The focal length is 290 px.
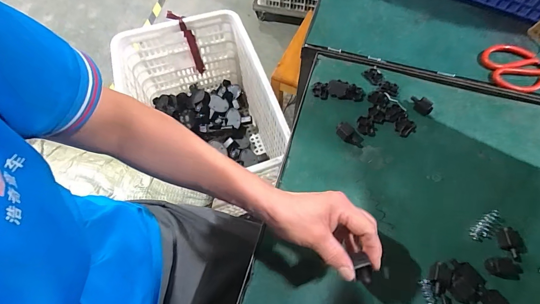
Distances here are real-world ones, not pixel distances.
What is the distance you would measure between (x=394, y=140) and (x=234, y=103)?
0.844 metres

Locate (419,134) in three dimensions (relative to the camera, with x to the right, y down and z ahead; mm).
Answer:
(232, -27, 450)

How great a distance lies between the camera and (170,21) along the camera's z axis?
97.6cm

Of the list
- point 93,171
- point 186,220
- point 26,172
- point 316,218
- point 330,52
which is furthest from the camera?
point 93,171

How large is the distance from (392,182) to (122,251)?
37.7cm

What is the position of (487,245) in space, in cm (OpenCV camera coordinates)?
(28.1, 12.1, 37.4)

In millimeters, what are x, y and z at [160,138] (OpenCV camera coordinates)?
(-123, -16, 324)

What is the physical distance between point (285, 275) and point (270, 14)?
1.494 m

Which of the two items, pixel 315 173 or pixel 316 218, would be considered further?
pixel 315 173

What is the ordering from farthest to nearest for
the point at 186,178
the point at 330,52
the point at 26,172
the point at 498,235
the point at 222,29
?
the point at 222,29, the point at 330,52, the point at 498,235, the point at 186,178, the point at 26,172

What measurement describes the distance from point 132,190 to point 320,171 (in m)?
0.376

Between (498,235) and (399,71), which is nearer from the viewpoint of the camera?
(498,235)

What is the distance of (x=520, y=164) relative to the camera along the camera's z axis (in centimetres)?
42.8

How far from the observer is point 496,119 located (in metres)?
0.464

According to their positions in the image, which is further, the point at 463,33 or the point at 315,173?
the point at 463,33

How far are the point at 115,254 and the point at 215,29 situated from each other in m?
0.887

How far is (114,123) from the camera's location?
0.318 m

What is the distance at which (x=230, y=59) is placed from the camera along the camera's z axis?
3.892 ft

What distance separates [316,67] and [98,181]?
0.477 meters

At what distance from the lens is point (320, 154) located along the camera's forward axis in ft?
1.430

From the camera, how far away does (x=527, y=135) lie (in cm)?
45.2

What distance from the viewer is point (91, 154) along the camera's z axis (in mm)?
608

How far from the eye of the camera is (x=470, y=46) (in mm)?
528
